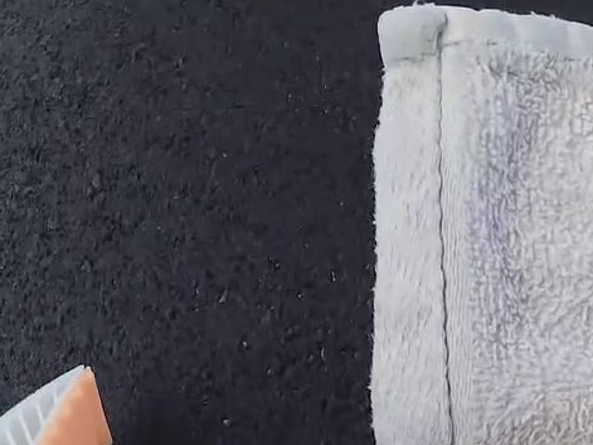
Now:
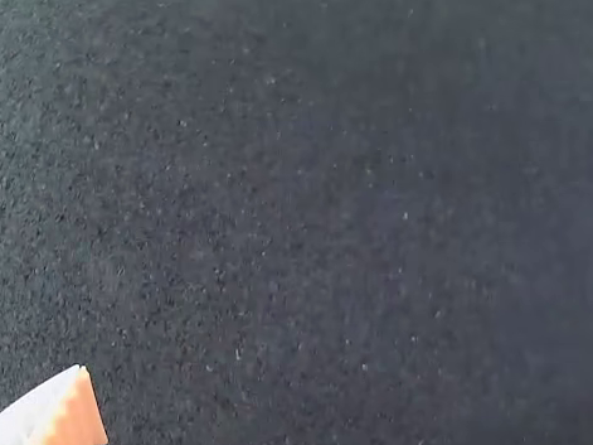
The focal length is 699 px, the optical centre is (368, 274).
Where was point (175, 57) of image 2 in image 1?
out of view
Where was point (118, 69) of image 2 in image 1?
out of view
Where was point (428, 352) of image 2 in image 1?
out of view
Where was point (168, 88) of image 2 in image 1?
out of view
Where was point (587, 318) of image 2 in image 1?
out of view
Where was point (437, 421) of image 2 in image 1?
out of view
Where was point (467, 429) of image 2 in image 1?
out of view
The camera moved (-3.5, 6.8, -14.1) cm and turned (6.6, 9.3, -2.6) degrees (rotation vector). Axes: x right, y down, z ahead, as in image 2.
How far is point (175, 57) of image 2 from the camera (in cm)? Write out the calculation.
In image 1: out of view, so can't triangulate
Depth: about 25.5 cm
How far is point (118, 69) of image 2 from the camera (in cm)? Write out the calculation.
In image 1: out of view, so can't triangulate
Depth: about 24.8 cm
